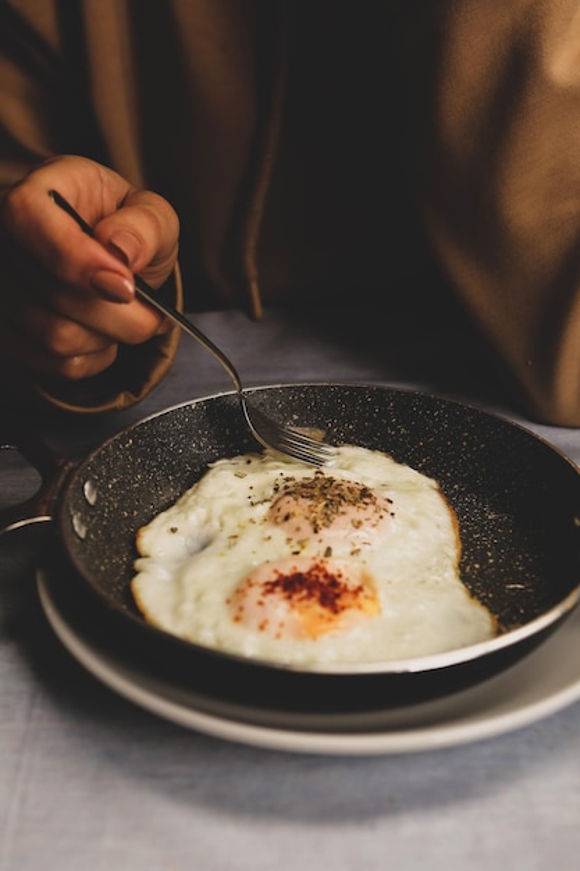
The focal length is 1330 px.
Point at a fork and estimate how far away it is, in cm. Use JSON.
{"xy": [252, 413], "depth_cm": 57.5}
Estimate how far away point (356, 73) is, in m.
0.73
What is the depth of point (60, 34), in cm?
68.3
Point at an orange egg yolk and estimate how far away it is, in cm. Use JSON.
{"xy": [303, 598], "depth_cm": 47.0}
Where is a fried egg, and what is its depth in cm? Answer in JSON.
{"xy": [309, 562], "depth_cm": 49.5}
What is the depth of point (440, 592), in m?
0.48
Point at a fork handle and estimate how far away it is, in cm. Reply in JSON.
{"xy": [155, 299], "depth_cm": 53.2}
